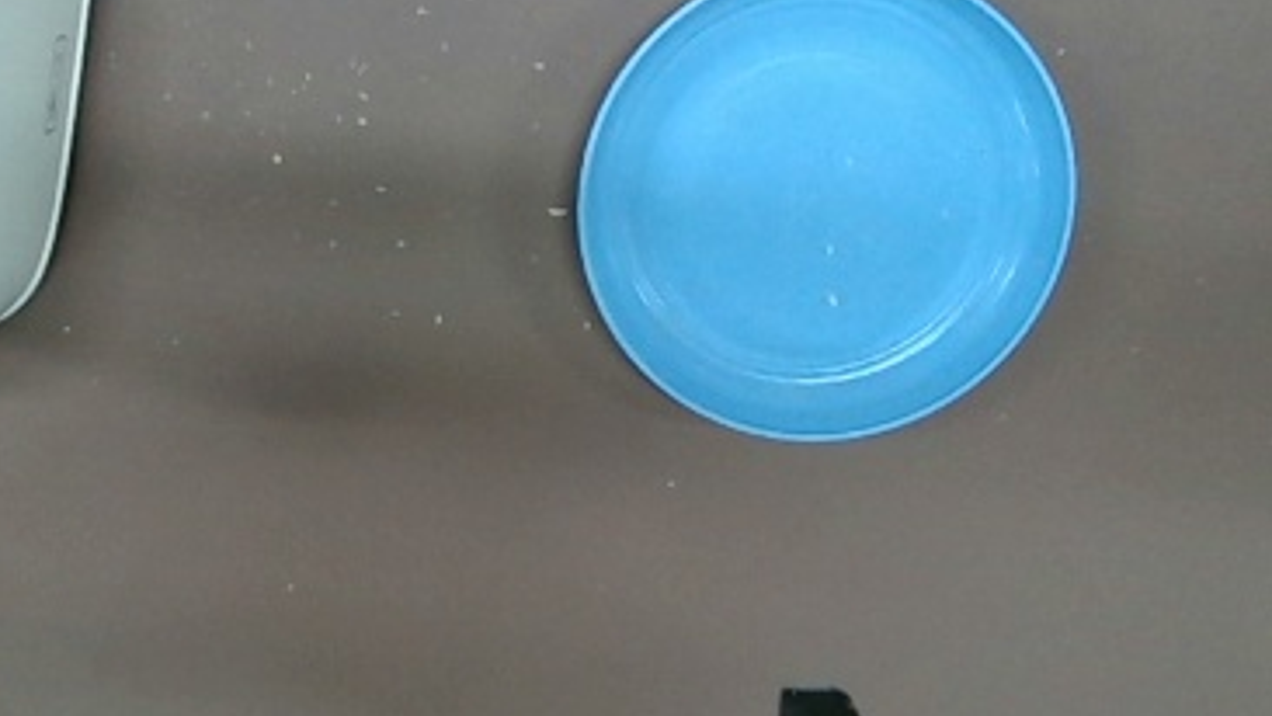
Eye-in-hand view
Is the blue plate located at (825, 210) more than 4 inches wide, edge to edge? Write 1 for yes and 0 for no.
1

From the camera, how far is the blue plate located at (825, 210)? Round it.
22 inches

